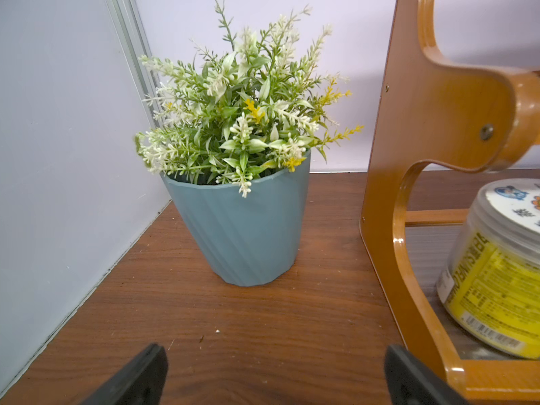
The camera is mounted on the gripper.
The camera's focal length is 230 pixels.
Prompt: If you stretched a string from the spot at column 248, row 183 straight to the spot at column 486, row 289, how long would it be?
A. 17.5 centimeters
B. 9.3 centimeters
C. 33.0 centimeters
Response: A. 17.5 centimeters

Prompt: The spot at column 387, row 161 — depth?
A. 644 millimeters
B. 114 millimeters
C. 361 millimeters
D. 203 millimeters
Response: D. 203 millimeters

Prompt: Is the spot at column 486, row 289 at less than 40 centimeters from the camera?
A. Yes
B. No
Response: A. Yes

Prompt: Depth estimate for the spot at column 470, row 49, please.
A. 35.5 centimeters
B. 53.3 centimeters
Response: A. 35.5 centimeters

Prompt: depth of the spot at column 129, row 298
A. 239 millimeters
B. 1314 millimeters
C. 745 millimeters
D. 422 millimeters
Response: A. 239 millimeters

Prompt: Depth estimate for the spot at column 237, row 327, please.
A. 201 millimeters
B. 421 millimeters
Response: A. 201 millimeters

